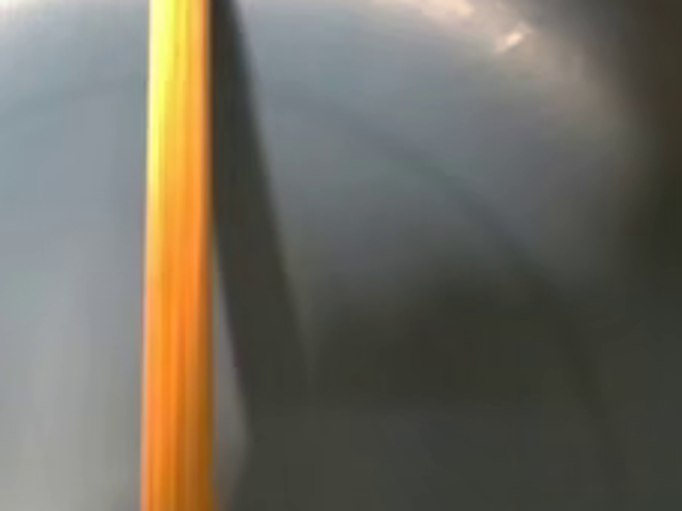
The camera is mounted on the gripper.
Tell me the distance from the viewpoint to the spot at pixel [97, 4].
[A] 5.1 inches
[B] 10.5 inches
[A] 5.1 inches

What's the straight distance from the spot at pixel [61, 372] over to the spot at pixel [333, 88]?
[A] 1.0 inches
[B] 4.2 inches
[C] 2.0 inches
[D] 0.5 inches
[C] 2.0 inches

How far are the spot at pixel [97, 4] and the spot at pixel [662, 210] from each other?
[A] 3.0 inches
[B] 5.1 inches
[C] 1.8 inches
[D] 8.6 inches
[A] 3.0 inches

